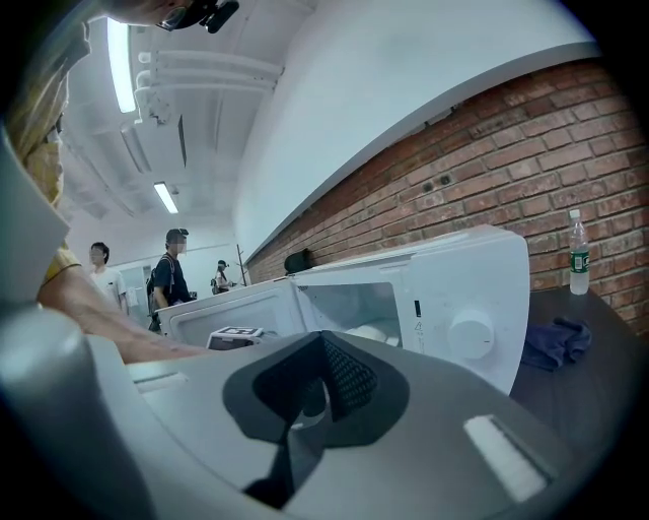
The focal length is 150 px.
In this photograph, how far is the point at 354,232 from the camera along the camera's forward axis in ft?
2.780

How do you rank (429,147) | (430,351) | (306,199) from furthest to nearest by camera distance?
1. (306,199)
2. (429,147)
3. (430,351)

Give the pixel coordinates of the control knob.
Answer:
(470, 336)

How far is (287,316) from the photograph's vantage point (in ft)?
1.301

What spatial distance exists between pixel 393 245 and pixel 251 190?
6.556 feet

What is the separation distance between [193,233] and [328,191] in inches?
173.26

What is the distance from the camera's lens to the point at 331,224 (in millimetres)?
991

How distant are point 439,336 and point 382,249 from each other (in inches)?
25.00

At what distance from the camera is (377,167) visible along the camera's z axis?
2.097ft

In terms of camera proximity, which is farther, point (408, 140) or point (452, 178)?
point (408, 140)

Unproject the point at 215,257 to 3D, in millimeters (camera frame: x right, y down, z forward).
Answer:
(-2979, -23, 3649)

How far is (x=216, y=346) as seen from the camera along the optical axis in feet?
0.539

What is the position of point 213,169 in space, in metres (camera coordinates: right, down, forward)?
(-2.101, -1.675, 2.267)

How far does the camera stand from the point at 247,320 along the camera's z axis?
1.143ft

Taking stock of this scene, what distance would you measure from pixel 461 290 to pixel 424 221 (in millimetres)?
553

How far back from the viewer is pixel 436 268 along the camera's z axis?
11.6 cm

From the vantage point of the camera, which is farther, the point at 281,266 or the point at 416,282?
the point at 281,266

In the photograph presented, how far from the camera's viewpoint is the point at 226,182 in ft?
9.105
